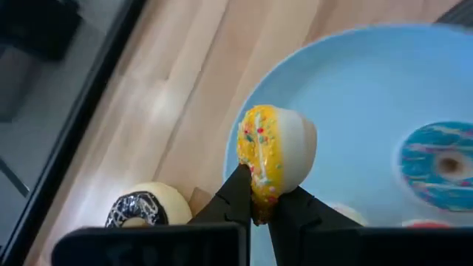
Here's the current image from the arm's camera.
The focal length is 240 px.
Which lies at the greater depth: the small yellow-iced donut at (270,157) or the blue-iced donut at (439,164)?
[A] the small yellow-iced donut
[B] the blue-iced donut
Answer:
B
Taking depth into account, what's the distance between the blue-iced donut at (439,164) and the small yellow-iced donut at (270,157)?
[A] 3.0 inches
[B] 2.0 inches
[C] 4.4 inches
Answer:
C
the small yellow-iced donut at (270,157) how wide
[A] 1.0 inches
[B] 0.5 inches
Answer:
A
